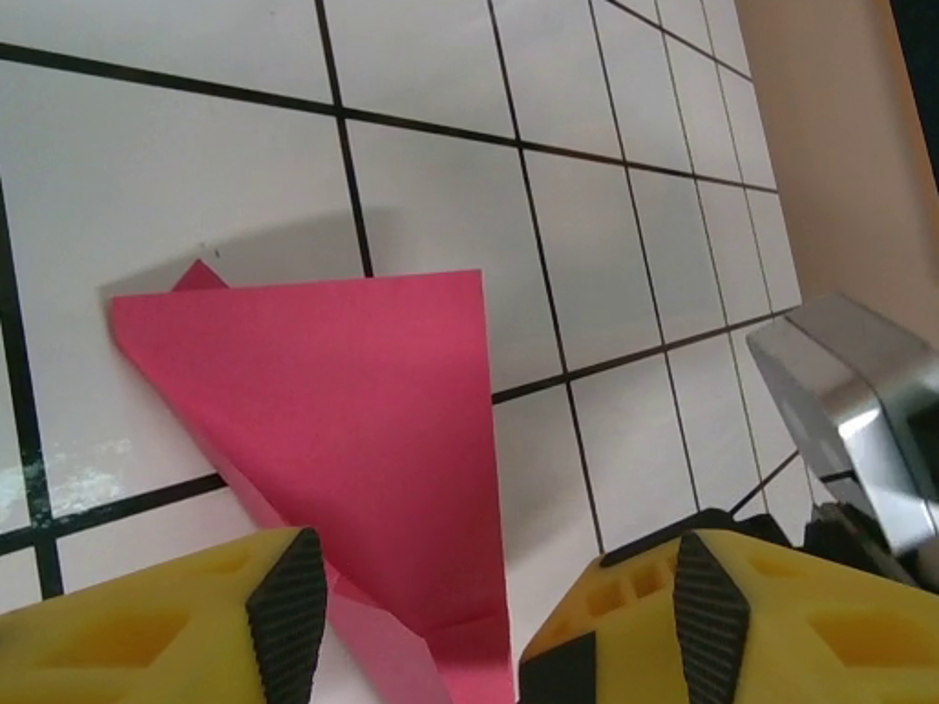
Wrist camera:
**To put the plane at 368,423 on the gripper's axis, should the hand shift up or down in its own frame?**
down

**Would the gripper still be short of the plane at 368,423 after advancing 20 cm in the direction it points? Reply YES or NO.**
NO

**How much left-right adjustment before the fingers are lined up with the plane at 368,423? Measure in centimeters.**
3.5 cm left

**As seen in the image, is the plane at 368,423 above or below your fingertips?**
above

